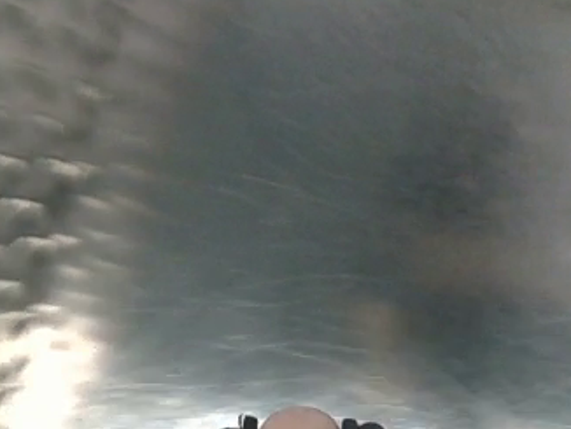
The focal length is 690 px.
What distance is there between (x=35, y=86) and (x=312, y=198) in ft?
0.195

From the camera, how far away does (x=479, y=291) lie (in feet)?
0.424

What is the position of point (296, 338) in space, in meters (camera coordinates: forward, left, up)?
(0.138, -0.002, -0.025)

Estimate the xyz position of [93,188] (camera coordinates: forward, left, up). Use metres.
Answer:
(0.147, 0.041, 0.006)

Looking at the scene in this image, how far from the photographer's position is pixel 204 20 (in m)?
0.140

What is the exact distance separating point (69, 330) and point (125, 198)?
3.2 cm

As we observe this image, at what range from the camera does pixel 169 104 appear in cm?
14.3

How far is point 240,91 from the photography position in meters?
0.139

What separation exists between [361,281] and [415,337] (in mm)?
15

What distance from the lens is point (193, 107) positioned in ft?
0.464

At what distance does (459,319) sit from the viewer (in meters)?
0.130

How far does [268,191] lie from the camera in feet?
0.454

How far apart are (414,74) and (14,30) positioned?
3.01 inches

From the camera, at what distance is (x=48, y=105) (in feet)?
0.455

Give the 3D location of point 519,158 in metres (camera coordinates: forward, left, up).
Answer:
(0.127, -0.043, 0.010)

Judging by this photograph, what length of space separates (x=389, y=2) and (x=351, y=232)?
4.5cm

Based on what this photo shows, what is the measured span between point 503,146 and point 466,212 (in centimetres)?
1.4

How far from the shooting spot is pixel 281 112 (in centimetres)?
13.7
